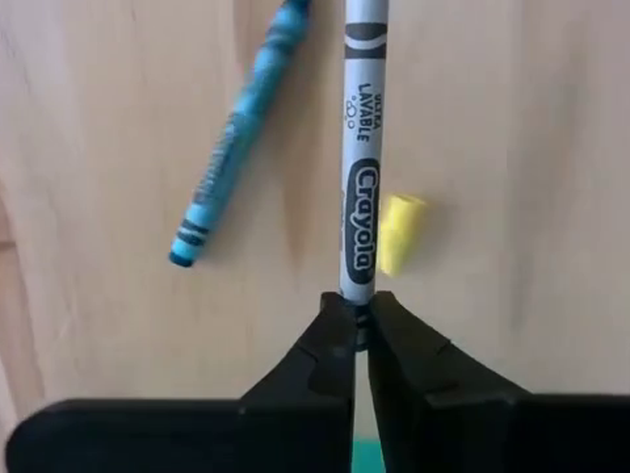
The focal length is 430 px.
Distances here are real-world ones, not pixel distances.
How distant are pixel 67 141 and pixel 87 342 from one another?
0.067 m

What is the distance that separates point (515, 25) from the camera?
124 millimetres

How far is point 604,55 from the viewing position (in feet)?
0.415

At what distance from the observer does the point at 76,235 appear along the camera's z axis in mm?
137

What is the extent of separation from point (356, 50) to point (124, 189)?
0.086m

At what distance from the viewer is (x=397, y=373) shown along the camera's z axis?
70 millimetres

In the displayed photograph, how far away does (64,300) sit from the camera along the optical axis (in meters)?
0.142

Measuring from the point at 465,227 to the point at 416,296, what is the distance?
28mm

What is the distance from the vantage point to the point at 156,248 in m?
0.138

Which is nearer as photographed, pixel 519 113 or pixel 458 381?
pixel 458 381

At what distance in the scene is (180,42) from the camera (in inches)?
4.85

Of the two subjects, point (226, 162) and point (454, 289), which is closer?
point (226, 162)

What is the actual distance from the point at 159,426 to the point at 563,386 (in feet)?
0.542

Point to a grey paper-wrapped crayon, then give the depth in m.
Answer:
(360, 157), 0.091 m

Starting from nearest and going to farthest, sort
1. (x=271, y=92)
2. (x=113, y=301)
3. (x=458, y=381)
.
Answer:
(x=458, y=381)
(x=271, y=92)
(x=113, y=301)

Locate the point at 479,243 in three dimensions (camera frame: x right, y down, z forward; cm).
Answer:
(5.5, 0.2, 14.0)

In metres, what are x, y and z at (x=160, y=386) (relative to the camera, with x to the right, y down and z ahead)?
(-0.055, 0.054, 0.151)

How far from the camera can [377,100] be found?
89mm
